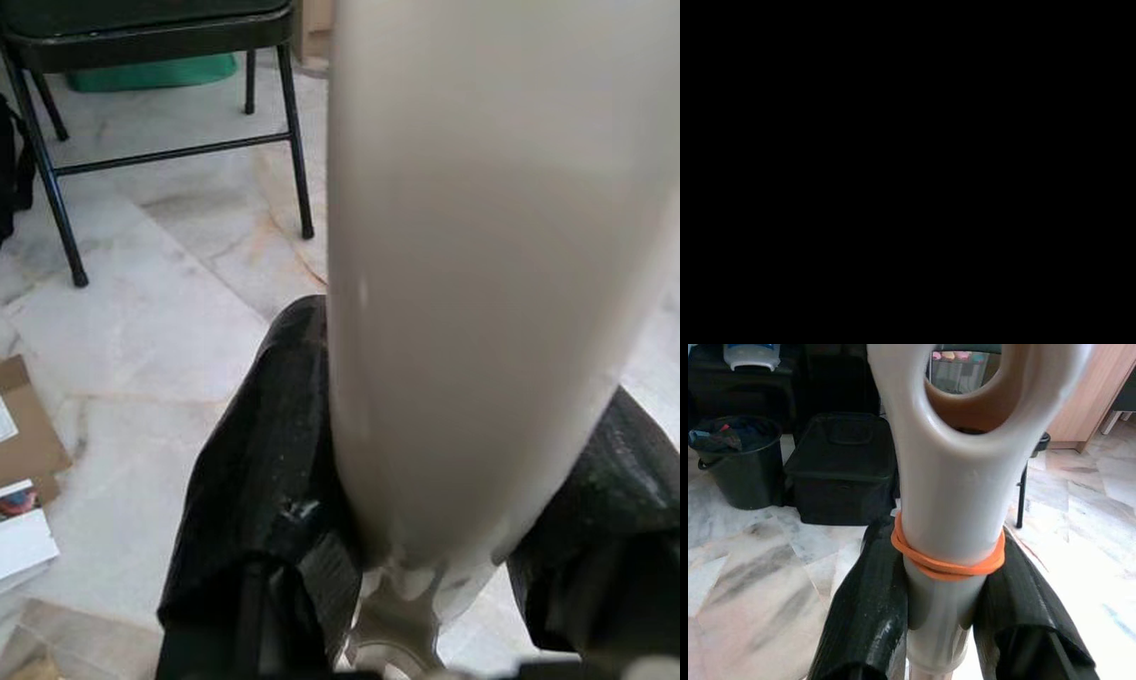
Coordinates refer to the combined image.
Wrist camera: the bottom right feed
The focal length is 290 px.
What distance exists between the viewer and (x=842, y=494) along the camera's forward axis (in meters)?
1.002

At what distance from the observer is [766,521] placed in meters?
1.080

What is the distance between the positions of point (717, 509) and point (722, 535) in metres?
0.153

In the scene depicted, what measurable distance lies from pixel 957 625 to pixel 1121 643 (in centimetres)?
109.9

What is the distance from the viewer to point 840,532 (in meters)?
1.080

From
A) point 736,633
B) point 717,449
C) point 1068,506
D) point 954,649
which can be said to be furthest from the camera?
point 1068,506

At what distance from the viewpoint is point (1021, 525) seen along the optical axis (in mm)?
1217

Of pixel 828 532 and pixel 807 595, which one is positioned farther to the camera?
pixel 828 532

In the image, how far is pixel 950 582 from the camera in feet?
0.204

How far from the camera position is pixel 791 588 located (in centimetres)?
89.6

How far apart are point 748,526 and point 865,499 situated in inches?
17.76

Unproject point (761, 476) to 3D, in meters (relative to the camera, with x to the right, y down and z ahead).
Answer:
(-0.553, -0.125, 1.027)

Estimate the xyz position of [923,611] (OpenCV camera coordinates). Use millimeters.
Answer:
(3, 26, 72)

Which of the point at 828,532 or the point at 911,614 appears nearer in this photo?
the point at 911,614

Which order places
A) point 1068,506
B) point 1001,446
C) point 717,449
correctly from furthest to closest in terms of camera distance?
1. point 1068,506
2. point 717,449
3. point 1001,446

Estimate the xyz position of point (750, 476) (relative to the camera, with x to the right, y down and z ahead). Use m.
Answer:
(-0.579, -0.122, 1.005)

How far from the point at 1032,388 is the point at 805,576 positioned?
0.978 meters

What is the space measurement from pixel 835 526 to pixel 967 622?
1073 millimetres

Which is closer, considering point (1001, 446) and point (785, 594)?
point (1001, 446)

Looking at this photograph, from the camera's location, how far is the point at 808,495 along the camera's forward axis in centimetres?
100.4

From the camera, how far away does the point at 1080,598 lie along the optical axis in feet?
3.245

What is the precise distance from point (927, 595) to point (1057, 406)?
0.054 meters

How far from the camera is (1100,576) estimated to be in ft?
3.524
